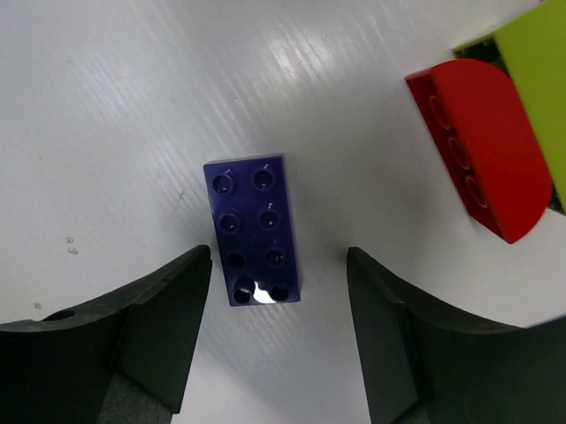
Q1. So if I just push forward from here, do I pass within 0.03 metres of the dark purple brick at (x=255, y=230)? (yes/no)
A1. yes

